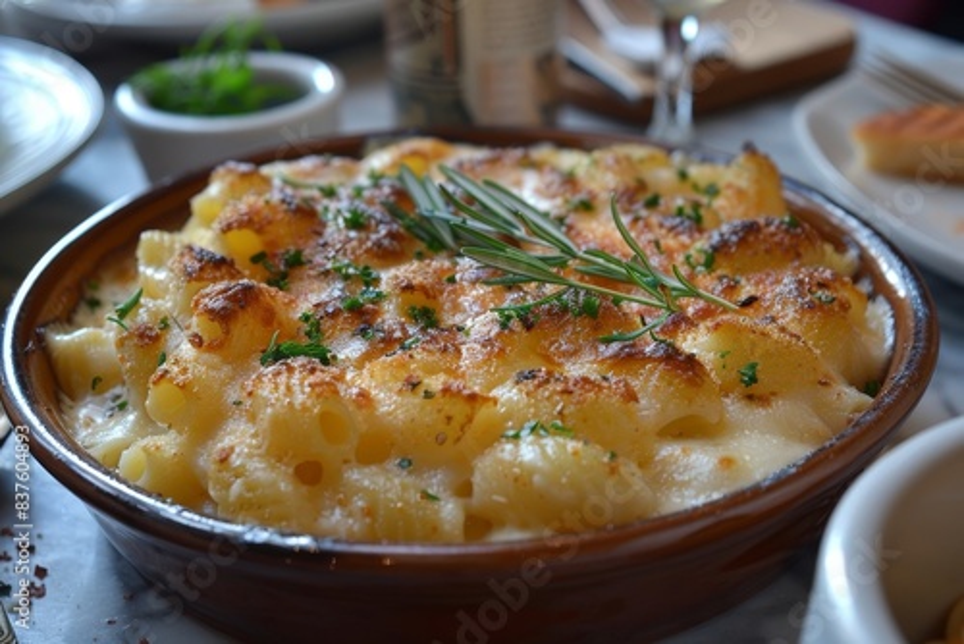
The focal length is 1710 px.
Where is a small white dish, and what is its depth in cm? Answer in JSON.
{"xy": [234, 132], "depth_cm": 60.9}
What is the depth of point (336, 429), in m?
0.389
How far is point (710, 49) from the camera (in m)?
0.708
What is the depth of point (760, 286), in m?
0.444
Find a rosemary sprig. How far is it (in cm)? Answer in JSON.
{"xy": [540, 236], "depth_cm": 45.1}
